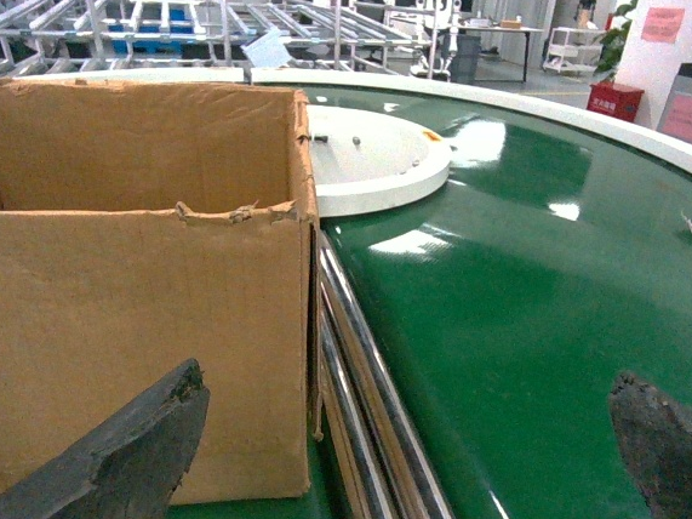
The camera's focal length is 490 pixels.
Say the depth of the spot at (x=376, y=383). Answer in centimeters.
42cm

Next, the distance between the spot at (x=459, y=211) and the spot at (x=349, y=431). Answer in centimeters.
45cm

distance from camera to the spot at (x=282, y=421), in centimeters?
28cm

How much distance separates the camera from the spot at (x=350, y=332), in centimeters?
48cm

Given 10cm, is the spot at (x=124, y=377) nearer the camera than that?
no

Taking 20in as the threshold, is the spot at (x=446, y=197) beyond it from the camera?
yes

